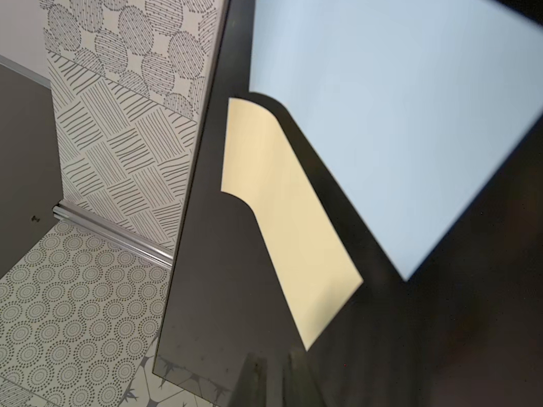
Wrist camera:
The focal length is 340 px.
- Per the end effector's camera, does it need to go up or down to point at the yellow sticky note at column 288, row 218?
= up
- How much lateral travel brings the tool tip in line with the yellow sticky note at column 288, row 218? Measure in meters. Just the number. Count right as positive.
= 0.006
- What distance along the pointing axis separates the jaws from the yellow sticky note at column 288, row 218? Measure in meters. Just the number.
= 0.044
